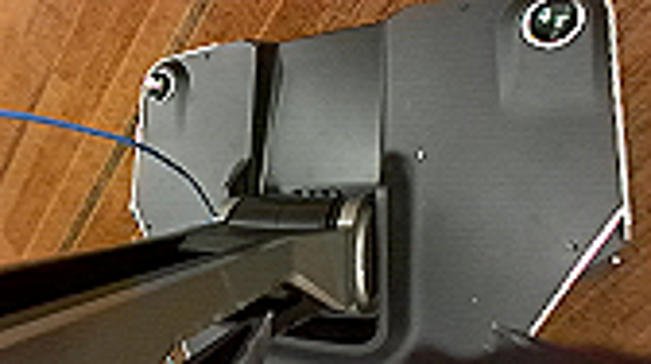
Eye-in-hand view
The jointed bar at pixel (195, 280) is at a depth of 18 centimeters.
From where the picture was taken, the surface at (32, 168) is about 113 centimeters away.
Looking through the camera, the surface at (304, 48) is about 53 centimeters away.
